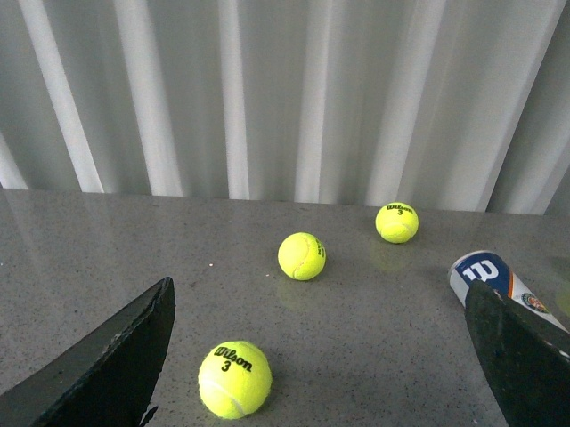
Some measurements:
If the left and right halves of the photo were swapped, would the can at column 484, row 266 end up in the left half?
Options: yes | no
yes

If this photo were rotated 90 degrees counterclockwise, would the Wilson tennis ball at column 396, row 218 end up above or below the can at column 484, row 266?
Options: above | below
below

